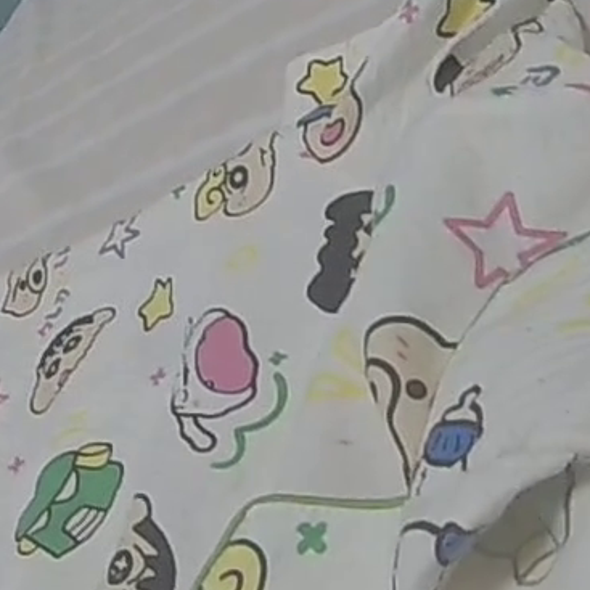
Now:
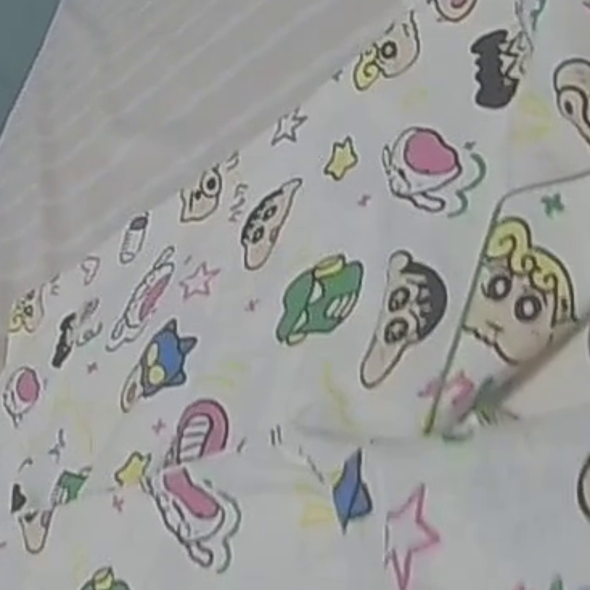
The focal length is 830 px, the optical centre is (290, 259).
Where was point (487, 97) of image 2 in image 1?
[322, 290]
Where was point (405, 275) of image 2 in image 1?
[138, 536]
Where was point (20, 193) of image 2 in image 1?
out of view
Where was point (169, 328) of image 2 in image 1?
out of view
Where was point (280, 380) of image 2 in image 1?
out of view
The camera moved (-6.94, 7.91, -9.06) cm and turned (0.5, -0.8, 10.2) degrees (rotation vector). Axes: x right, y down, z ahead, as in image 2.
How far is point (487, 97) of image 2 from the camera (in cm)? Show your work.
Same point in image 1: (322, 290)
Lens distortion: small
Corrected for the turn = (322, 290) rotated by (-0.5, 0.8, -10.2) degrees = (339, 290)
Parallax in y = 290 - 97 = 193 px
Pixels from centre = 290 - 259 = 31 px
Depth = (focal length × move down - pixels from centre × move ahead) / parallax = (830 × 7.91 - 31 × (-9.06)) / 193 = (6565.3 - (-280.86)) / 193 = 6846.16 / 193 = 35.5 cm
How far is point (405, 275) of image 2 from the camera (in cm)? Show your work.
Same point in image 1: (138, 536)
Lens distortion: too large to triangulate
Depth ≈ 31.7 cm
